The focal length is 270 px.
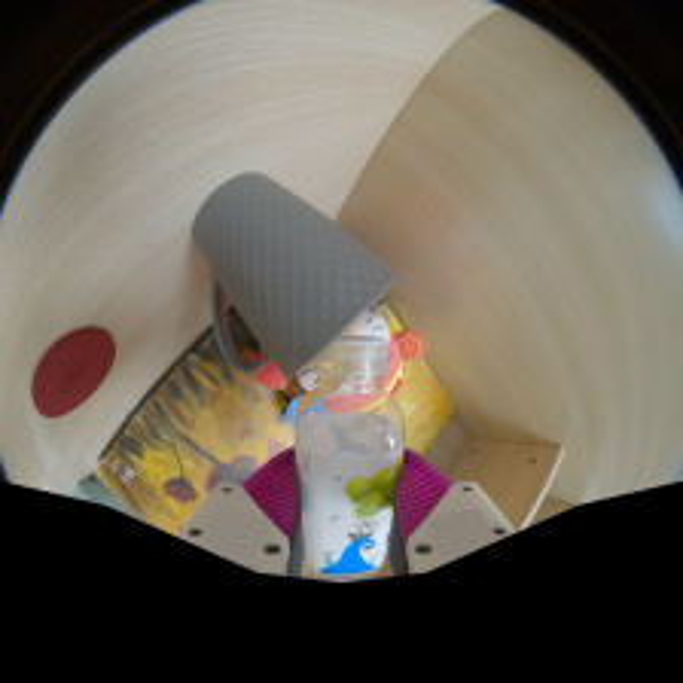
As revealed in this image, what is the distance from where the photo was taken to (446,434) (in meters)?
0.507

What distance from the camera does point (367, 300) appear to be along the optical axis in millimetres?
114

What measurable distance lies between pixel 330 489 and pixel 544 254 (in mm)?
241

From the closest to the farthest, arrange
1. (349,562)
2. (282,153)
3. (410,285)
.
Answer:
1. (349,562)
2. (282,153)
3. (410,285)

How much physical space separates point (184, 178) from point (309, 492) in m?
0.162

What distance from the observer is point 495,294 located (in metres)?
0.250

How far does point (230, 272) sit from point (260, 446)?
0.257 metres

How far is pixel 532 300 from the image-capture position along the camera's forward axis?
0.216 meters

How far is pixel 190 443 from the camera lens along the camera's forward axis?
0.272 metres

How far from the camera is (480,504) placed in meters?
0.078

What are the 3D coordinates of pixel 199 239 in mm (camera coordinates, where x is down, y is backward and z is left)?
(-59, -132, 83)

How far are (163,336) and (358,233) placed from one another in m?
0.273

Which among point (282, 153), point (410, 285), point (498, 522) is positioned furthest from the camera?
point (410, 285)

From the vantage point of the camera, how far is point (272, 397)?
0.323 meters

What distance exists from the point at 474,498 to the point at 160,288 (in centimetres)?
21.6

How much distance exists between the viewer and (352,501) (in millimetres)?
106

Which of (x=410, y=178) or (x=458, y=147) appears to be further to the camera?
(x=410, y=178)

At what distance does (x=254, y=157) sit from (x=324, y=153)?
0.253ft

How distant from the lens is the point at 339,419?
0.365ft

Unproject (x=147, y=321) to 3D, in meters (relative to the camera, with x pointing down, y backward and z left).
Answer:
(-0.015, -0.166, 0.151)

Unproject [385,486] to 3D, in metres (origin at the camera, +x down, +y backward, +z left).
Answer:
(0.067, -0.109, -0.020)

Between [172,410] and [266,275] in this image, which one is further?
[172,410]

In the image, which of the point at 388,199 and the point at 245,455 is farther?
the point at 245,455
